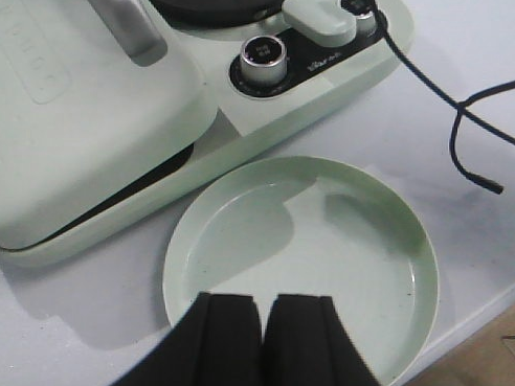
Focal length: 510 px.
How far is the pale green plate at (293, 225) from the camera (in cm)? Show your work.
Real span ≈ 18.2 cm
Edge pixels: (180, 219), (436, 297)
Span in pixels = √((436 - 180)² + (297 - 219)²) = 268 px
Depth = focal length × real span / span in pixels = 510 × 18.2 / 268 = 34.6 cm
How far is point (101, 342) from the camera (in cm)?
34.7
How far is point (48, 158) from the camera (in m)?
0.292
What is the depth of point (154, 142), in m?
0.302
